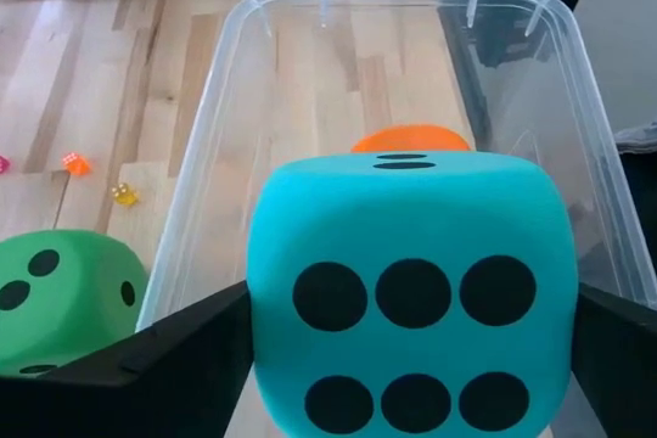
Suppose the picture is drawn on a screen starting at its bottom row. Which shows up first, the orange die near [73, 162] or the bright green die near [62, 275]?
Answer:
the bright green die
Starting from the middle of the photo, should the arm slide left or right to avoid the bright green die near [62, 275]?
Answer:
right
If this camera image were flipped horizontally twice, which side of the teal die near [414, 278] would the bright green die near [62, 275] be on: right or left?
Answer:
left
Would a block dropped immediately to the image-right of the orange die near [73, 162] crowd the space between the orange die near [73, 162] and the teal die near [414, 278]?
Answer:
yes
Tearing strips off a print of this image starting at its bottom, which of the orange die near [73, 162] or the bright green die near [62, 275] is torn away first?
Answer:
the bright green die
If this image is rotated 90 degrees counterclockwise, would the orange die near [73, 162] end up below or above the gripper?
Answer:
below
